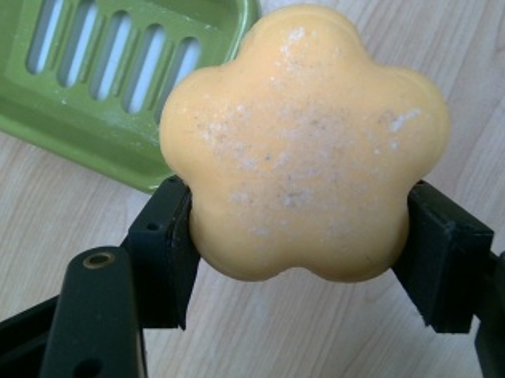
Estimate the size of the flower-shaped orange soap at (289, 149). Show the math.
Actual span ≈ 5.5 cm
Edge pixels: (189, 75), (405, 236)
Span in the image = √((405 − 189)² + (236 − 75)²) = 269 px
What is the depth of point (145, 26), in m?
0.157
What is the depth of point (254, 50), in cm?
6.5
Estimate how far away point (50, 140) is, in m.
0.138
